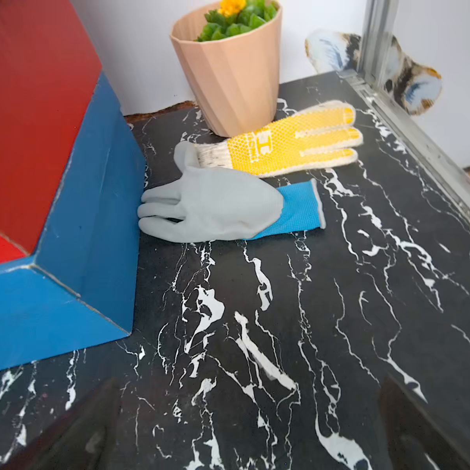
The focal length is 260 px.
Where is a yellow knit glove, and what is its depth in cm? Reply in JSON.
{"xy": [307, 141], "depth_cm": 34.1}
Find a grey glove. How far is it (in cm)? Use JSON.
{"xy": [223, 203], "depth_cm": 28.2}
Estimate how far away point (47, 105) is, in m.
0.189
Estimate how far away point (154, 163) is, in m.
0.387
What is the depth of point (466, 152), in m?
0.333
